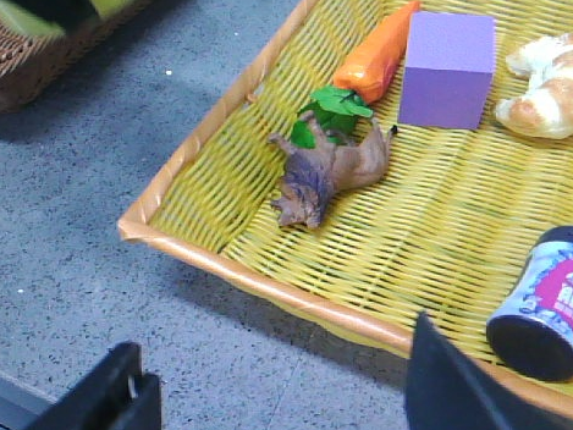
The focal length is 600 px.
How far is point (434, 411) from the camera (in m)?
0.098
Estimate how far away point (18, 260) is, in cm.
39.3
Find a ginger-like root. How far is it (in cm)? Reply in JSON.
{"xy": [329, 169], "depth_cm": 39.3}
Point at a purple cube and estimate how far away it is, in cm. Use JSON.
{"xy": [448, 66], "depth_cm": 42.0}
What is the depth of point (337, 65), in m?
0.496
